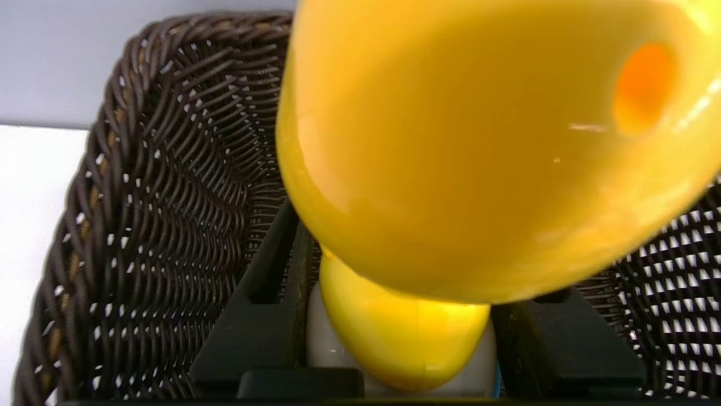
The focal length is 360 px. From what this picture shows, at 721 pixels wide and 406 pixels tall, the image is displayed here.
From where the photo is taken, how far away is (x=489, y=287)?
67mm

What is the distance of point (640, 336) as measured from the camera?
207 mm

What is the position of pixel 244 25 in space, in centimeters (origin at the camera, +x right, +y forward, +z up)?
(-5.2, 16.2, 8.1)

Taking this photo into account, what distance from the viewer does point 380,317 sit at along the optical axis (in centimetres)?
8.4

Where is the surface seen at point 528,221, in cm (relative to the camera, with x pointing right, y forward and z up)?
(2.8, 6.1, -0.3)

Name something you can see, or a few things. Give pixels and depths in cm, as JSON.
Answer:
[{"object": "yellow chick toy", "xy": [478, 147], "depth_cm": 5.8}]

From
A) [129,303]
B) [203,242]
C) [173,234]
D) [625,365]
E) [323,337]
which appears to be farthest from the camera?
[203,242]

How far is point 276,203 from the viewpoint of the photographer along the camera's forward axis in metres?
0.229

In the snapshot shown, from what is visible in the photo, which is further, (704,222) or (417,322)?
(704,222)

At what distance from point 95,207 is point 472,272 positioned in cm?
12.7

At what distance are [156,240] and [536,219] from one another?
14.0cm

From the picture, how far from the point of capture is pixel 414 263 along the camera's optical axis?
66 millimetres

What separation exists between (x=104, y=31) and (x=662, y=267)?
326 millimetres

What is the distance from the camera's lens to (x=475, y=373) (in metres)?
0.089

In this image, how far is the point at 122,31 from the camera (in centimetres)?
18.4

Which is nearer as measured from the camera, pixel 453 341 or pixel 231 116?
pixel 453 341

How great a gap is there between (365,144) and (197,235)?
139 mm

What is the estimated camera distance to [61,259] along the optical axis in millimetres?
115
